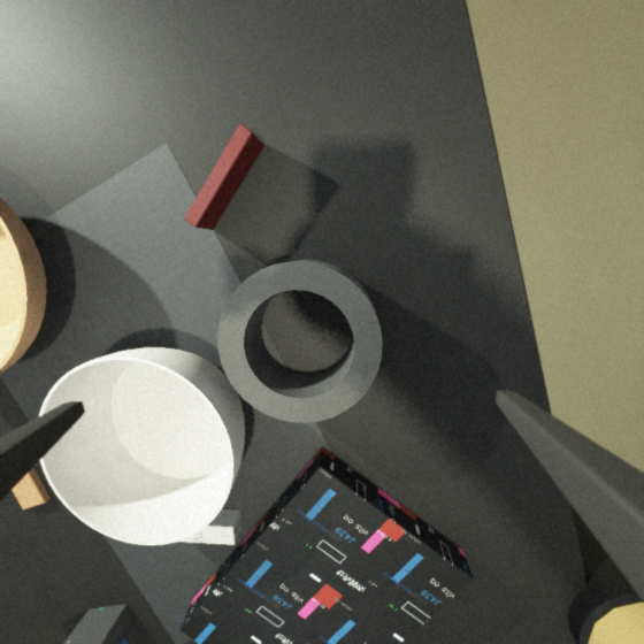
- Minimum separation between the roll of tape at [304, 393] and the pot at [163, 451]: 0.5 in
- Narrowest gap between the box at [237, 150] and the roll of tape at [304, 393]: 2.1 in
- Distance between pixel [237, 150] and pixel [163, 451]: 10.2 in
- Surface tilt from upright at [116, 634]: 0 degrees
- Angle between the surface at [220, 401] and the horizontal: 87 degrees
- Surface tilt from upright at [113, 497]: 9 degrees
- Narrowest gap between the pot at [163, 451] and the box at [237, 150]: 3.7 in
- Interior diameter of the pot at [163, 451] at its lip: 5.6 in
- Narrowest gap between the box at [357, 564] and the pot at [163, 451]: 1.8 in
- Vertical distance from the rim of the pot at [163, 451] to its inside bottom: 2.4 in
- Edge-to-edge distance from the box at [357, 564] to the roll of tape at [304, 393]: 1.8 in
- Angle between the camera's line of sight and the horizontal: 78 degrees
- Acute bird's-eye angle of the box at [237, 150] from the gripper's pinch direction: 53 degrees
